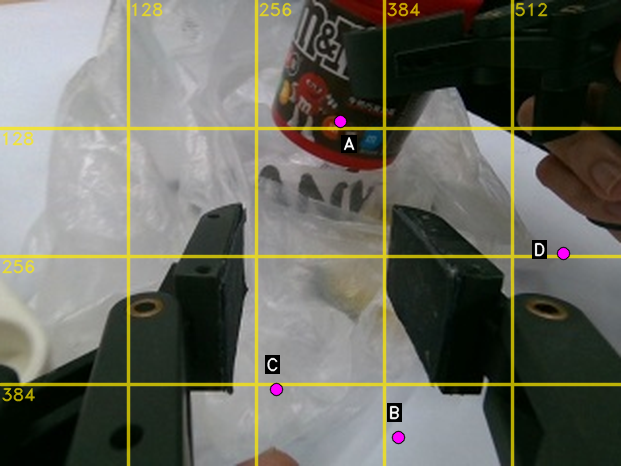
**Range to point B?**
16.0 cm

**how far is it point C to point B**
4.9 cm

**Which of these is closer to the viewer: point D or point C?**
point C

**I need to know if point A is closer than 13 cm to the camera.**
no

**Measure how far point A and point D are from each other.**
17.8 cm

